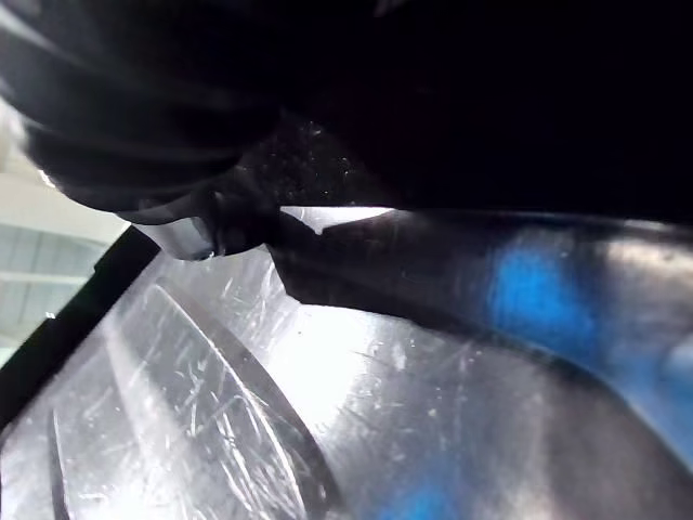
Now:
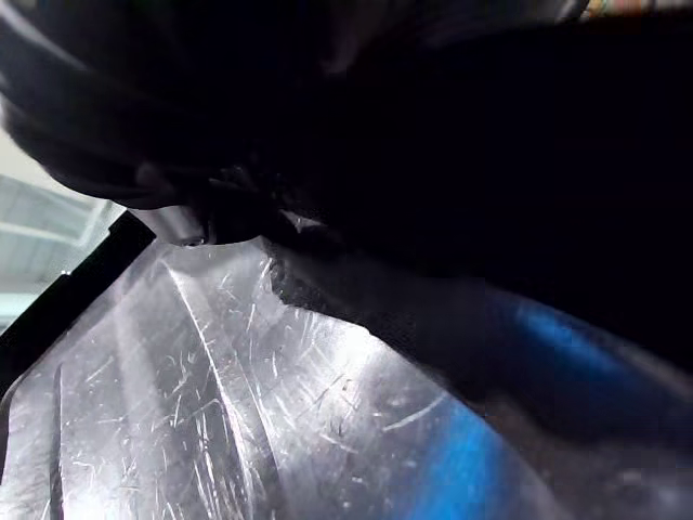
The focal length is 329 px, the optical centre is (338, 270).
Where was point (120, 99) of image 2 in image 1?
on the gripper
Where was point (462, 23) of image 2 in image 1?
out of view
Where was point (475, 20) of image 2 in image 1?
out of view
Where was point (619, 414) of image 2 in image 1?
on the gripper
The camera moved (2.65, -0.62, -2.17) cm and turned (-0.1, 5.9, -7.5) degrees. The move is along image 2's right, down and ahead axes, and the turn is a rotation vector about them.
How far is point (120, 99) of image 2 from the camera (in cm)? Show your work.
Same point in image 1: it moves with the camera, so can't triangulate
Depth by eye ≈ 4.4 cm
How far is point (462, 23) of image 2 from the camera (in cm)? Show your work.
Same point in image 1: out of view, so can't triangulate
Depth by eye ≈ 7.4 cm
